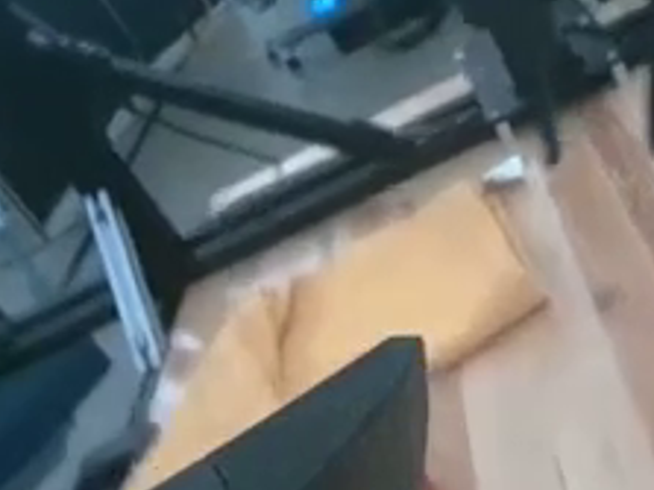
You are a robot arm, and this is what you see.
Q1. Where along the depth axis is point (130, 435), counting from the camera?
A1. Approx. 696 millimeters.

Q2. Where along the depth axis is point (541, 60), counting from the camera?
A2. Approx. 362 millimeters.

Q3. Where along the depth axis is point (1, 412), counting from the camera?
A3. Approx. 1781 millimeters.

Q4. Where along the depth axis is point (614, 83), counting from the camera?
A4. Approx. 758 millimeters.

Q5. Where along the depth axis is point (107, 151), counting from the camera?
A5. Approx. 823 millimeters.

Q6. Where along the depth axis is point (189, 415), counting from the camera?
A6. Approx. 632 millimeters.

